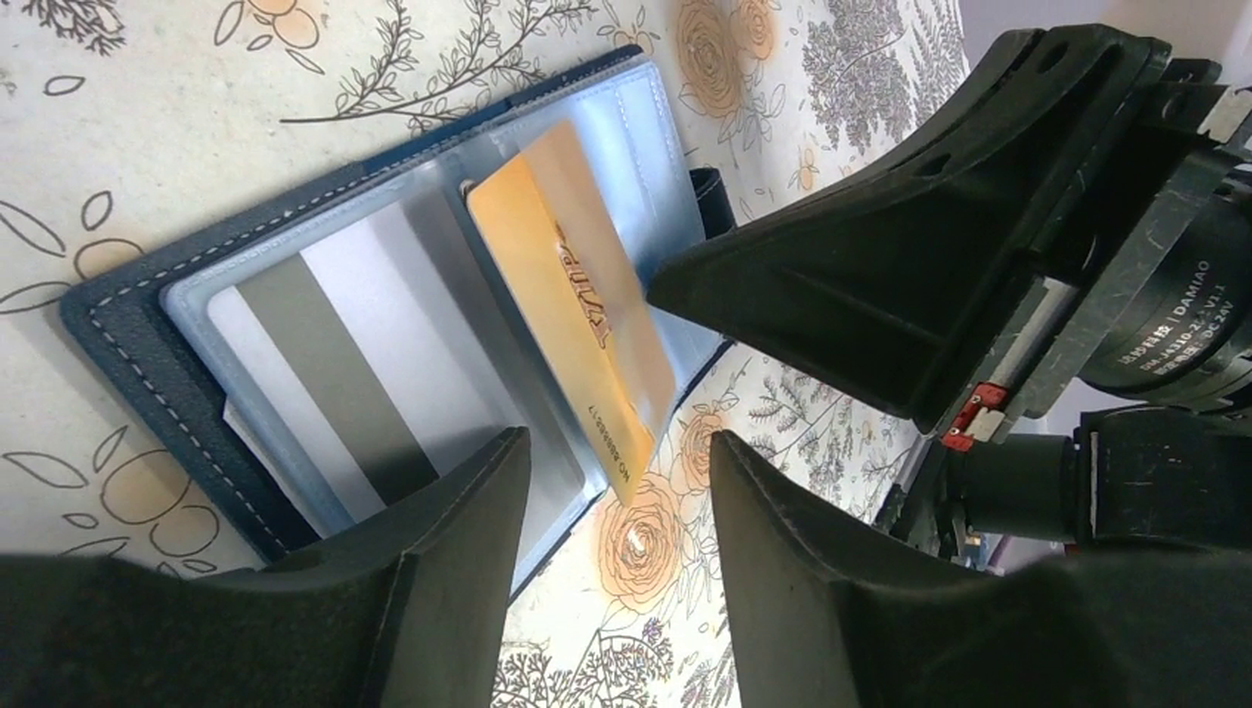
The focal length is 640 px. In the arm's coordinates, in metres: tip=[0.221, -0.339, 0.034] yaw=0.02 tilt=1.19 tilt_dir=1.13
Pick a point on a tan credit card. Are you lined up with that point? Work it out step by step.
Tan credit card: at (536, 205)
Going straight down, the gripper lands at: (598, 440)
Offset right in the picture ≈ -0.020 m
Offset up in the picture ≈ 0.052 m
Picture right, in the arm's axes = (cos(yaw), sin(yaw)) = (cos(0.02), sin(0.02)) = (1.000, 0.020)
Picture up, in the arm's axes = (-sin(yaw), cos(yaw)) = (-0.020, 1.000)
Move = offset right × picture right + offset up × picture up = -0.020 × (1.000, 0.020) + 0.052 × (-0.020, 1.000) = (-0.021, 0.052) m
Goal = tip + move = (0.221, -0.339) + (-0.021, 0.052) = (0.200, -0.287) m
Length of the move = √((-0.021)² + 0.052²) = 0.056 m
Lined up (within 0.02 m)? 0.056 ≥ 0.02, so no
